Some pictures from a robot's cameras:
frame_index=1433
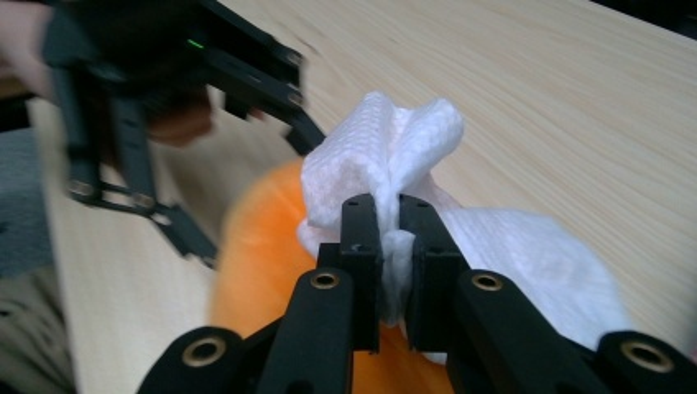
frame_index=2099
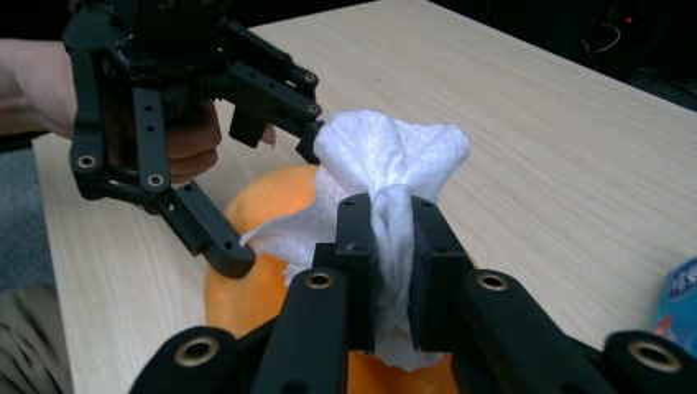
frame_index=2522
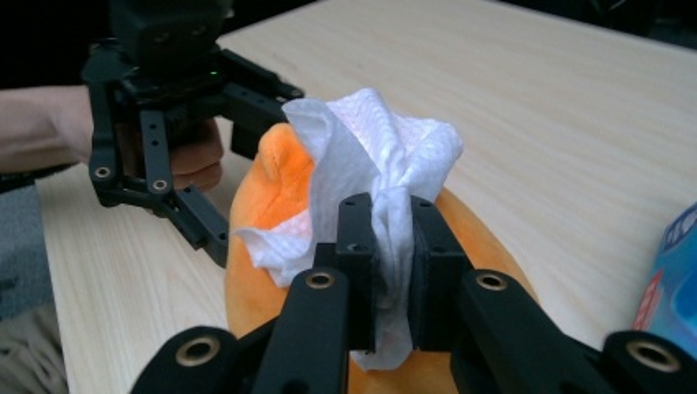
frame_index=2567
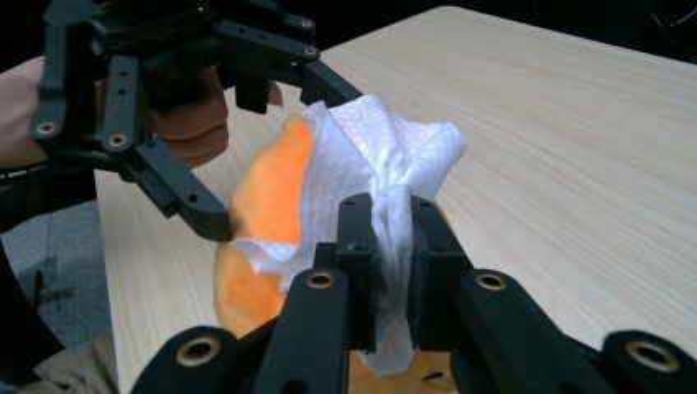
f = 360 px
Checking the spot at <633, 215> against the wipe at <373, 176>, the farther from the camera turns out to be the spot at <633, 215>.
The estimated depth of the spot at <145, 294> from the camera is 10.6 inches.
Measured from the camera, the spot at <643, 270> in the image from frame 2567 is 8.9 inches away.
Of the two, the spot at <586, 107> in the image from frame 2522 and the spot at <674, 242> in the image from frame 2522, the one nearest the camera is the spot at <674, 242> in the image from frame 2522.
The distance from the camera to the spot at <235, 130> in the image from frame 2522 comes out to 8.8 inches.
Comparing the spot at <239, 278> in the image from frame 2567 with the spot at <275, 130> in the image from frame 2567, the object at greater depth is the spot at <275, 130> in the image from frame 2567.
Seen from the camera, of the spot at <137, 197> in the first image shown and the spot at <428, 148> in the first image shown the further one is the spot at <137, 197> in the first image shown.
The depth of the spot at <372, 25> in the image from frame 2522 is 19.8 inches.
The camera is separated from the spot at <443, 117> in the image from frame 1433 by 4.9 inches.
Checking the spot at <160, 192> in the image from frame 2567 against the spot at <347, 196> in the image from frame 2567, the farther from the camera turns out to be the spot at <160, 192> in the image from frame 2567.
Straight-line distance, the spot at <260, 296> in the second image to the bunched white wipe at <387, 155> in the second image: 2.3 inches.
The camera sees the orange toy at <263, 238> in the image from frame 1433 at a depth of 4.3 inches.
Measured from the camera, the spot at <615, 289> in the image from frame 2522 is 8.1 inches away.
